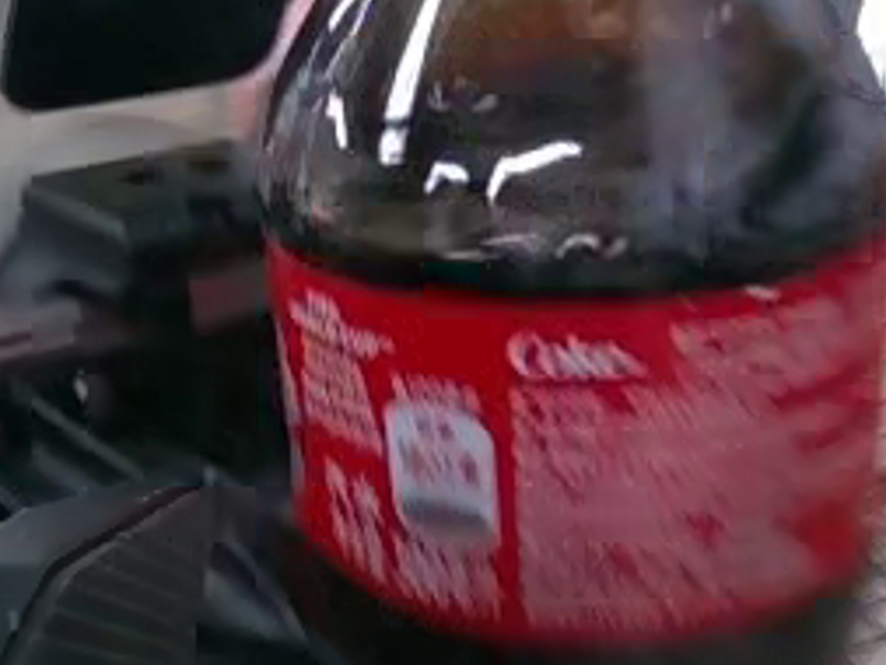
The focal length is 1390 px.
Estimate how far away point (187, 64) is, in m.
0.179
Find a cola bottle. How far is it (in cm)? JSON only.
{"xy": [579, 264], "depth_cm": 11.1}
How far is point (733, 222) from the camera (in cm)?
11.3
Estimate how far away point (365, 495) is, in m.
0.125
